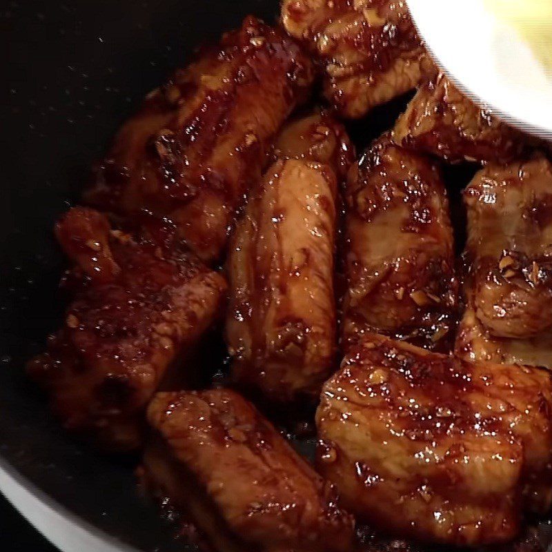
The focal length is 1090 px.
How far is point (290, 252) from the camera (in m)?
0.227
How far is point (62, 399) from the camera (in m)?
0.215
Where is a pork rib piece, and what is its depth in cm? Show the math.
Location: (288, 265)
Opposite edges: (271, 399), (308, 116)
Span in pixels = sqrt((308 - 271)^2 + (399 - 116)^2) = 285 px
Real span ≈ 6.0 cm
Depth = focal length * real span / span in pixels = 1090 * 6.0 / 285 = 22.9 cm
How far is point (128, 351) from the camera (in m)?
0.214
